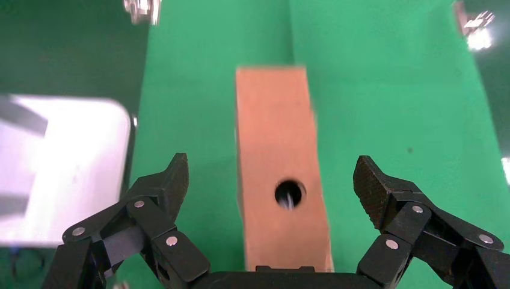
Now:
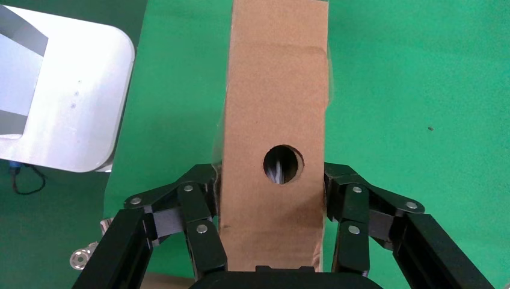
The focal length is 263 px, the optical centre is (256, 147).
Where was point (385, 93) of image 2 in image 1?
[363, 126]
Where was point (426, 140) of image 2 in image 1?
[410, 162]
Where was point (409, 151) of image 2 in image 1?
[397, 174]
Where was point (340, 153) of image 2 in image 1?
[335, 186]
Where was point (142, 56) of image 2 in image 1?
[143, 122]
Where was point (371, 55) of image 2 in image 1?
[344, 95]
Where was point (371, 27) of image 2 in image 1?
[339, 72]
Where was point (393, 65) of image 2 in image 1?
[365, 101]
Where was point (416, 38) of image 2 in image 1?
[379, 76]
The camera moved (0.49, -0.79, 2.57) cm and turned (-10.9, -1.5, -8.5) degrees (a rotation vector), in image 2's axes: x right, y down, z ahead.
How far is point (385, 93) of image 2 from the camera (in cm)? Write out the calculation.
Match in image 1: (363, 126)
Lens distortion: small
With the camera's turn undone = (363, 126) rotated by (10.9, 1.5, 8.5) degrees = (380, 91)
Shift in x = 380 − 385 = -5 px, too small to triangulate
Depth by eye ≈ 40.4 cm
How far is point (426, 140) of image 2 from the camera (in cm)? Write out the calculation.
Match in image 1: (410, 162)
Lens distortion: small
With the camera's turn undone = (410, 162) rotated by (10.9, 1.5, 8.5) degrees = (419, 135)
Shift in x = 419 − 426 = -7 px, too small to triangulate
Depth by eye ≈ 39.1 cm
